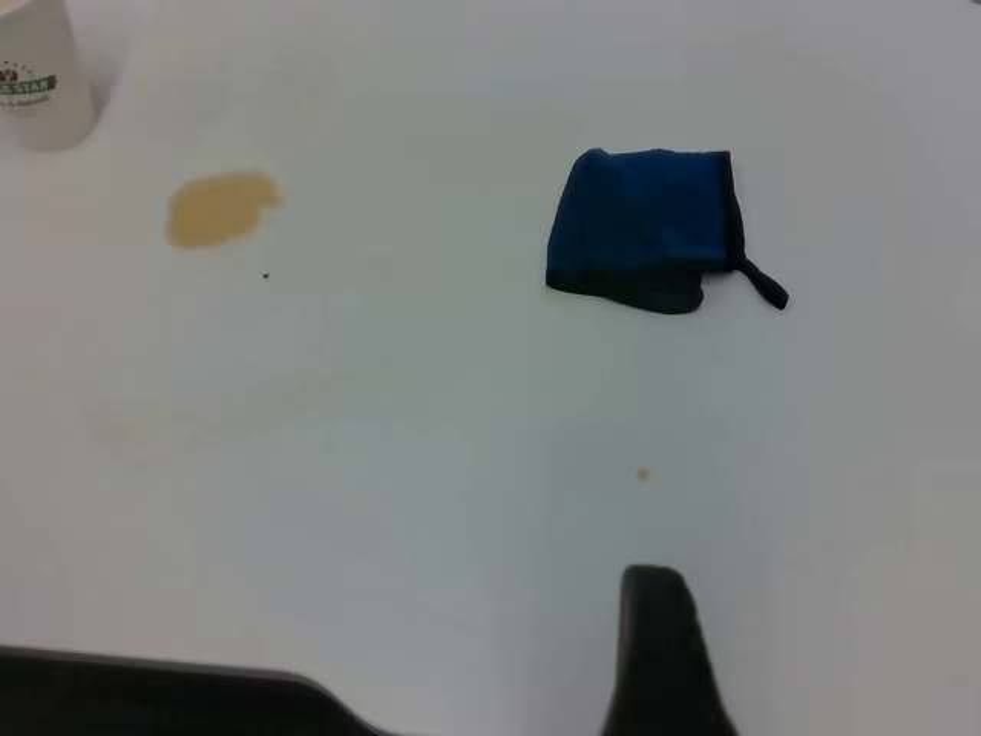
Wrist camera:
The width of the stain at pixel x=219, y=207 is 7.2 cm.
As the crow flies, the cup at pixel x=46, y=95 to the blue rag at pixel x=649, y=221 is 40.0 cm.
